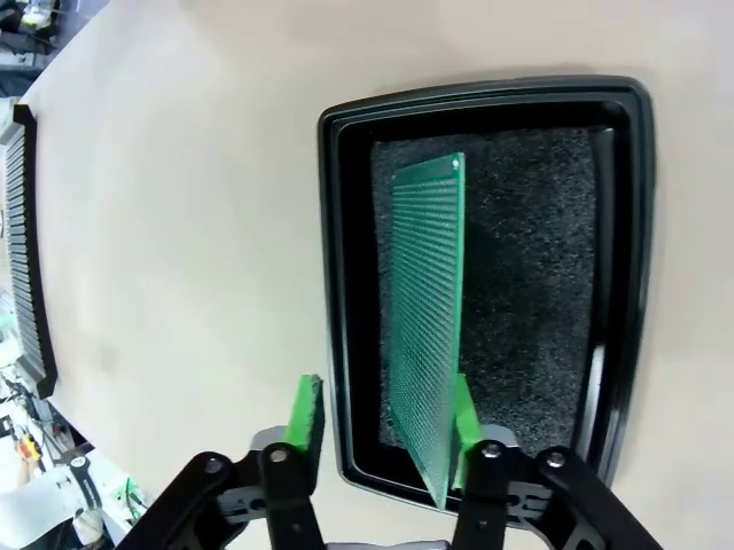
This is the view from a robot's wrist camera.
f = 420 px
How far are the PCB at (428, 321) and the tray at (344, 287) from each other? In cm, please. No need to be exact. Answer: roughly 6 centimetres
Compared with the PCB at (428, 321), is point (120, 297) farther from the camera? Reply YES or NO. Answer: YES
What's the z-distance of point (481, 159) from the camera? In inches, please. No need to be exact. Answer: roughly 6 inches
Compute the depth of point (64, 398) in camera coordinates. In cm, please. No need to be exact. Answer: roughly 55 centimetres
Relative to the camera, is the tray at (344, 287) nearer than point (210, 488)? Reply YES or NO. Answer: NO
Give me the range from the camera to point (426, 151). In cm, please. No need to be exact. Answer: roughly 18 centimetres
